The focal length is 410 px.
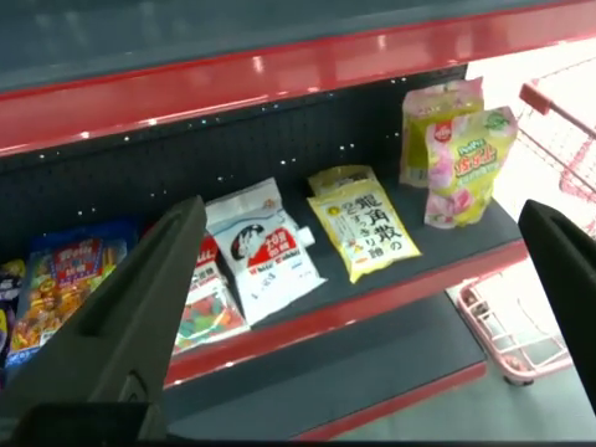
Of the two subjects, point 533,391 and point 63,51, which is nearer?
point 63,51

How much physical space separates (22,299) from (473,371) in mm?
906

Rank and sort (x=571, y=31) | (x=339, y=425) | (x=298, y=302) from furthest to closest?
(x=339, y=425), (x=298, y=302), (x=571, y=31)

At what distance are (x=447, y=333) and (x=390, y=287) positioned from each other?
1.416 feet

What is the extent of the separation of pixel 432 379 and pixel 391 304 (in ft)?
1.210

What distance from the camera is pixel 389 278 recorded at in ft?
2.123

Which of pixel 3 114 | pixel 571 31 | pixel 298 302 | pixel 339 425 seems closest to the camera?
pixel 3 114

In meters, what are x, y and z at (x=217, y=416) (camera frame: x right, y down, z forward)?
(-0.170, 0.415, 0.886)

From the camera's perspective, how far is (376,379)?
0.917m

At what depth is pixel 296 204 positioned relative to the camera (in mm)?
762

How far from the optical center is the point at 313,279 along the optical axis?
0.638 m

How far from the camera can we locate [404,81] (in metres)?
0.722

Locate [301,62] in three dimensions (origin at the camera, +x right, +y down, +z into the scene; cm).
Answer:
(0.3, -12.8, 32.9)

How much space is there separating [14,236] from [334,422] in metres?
0.694

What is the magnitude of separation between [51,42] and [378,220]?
50.4 cm

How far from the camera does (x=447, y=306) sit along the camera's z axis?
1018 millimetres

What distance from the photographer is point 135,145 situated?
66.4 centimetres

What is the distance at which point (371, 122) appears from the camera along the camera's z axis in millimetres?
769

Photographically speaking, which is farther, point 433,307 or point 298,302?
point 433,307

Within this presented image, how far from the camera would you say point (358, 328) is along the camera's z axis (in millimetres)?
1003

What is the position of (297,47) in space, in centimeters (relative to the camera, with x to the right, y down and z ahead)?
(0.0, -13.8, 32.6)

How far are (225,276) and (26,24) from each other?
1.305 feet

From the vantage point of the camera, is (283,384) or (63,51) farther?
(283,384)
